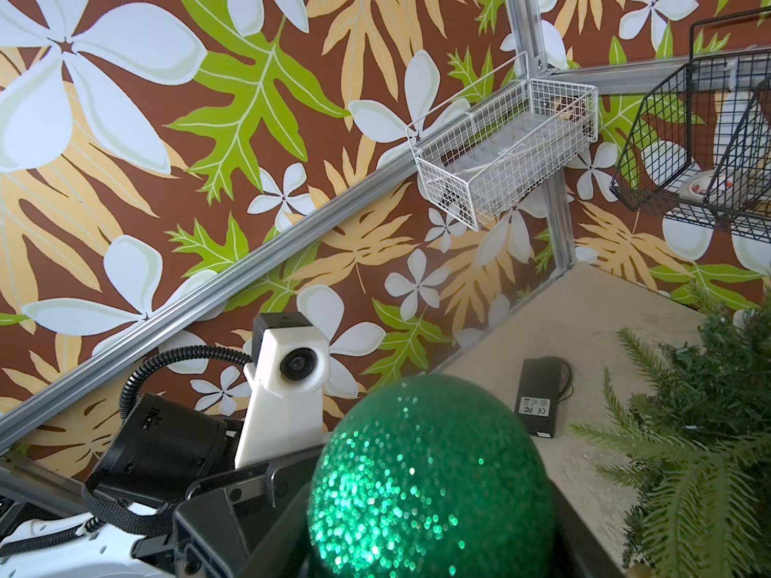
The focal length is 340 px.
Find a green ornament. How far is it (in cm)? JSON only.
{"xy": [431, 517], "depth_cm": 6.2}
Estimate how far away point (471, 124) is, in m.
0.61
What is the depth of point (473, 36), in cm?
57.9
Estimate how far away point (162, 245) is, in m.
0.48
